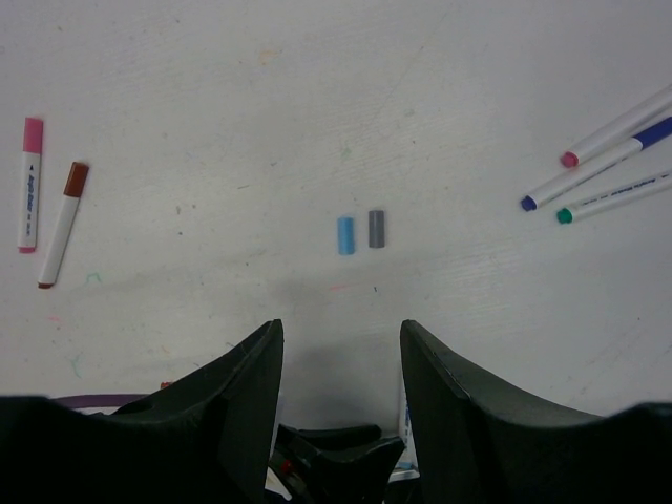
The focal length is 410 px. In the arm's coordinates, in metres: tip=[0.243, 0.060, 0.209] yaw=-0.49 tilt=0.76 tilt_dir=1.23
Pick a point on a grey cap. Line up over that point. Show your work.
Grey cap: pixel (376, 215)
Where the gripper would land: (375, 250)
Error right in the image ≈ 0.000 m
Error up in the image ≈ 0.028 m
Image right, in the arm's axes = (cos(yaw), sin(yaw)) = (cos(-0.49), sin(-0.49)) = (0.882, -0.471)
Image up, in the arm's axes = (-sin(yaw), cos(yaw)) = (0.471, 0.882)
Move = error right · image right + error up · image up = 0.000 · (0.882, -0.471) + 0.028 · (0.471, 0.882) = (0.013, 0.025) m
New position = tip + move = (0.243, 0.060) + (0.013, 0.025) = (0.256, 0.085) m
Length of the move = √(0.013² + 0.025²) = 0.028 m
Lined up before moving (within 0.02 m)? 0.028 ≥ 0.02, so no
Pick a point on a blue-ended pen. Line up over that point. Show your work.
Blue-ended pen: pixel (652, 135)
Where the gripper would land: (375, 250)
Error right in the image ≈ 0.207 m
Error up in the image ≈ 0.089 m
Image right, in the arm's axes = (cos(yaw), sin(yaw)) = (cos(-0.49), sin(-0.49)) = (0.882, -0.471)
Image up, in the arm's axes = (-sin(yaw), cos(yaw)) = (0.471, 0.882)
Move = error right · image right + error up · image up = 0.207 · (0.882, -0.471) + 0.089 · (0.471, 0.882) = (0.224, -0.019) m
New position = tip + move = (0.243, 0.060) + (0.224, -0.019) = (0.467, 0.041) m
Length of the move = √(0.224² + (-0.019)²) = 0.225 m
Lined up before moving (within 0.02 m)? 0.225 ≥ 0.02, so no
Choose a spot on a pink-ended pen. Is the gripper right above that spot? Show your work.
Pink-ended pen: pixel (32, 162)
Where the gripper would land: (375, 250)
Error right in the image ≈ -0.307 m
Error up in the image ≈ 0.076 m
Image right, in the arm's axes = (cos(yaw), sin(yaw)) = (cos(-0.49), sin(-0.49)) = (0.882, -0.471)
Image up, in the arm's axes = (-sin(yaw), cos(yaw)) = (0.471, 0.882)
Move = error right · image right + error up · image up = -0.307 · (0.882, -0.471) + 0.076 · (0.471, 0.882) = (-0.235, 0.212) m
New position = tip + move = (0.243, 0.060) + (-0.235, 0.212) = (0.008, 0.272) m
Length of the move = √((-0.235)² + 0.212²) = 0.316 m
Lined up (within 0.02 m)? 0.316 ≥ 0.02, so no
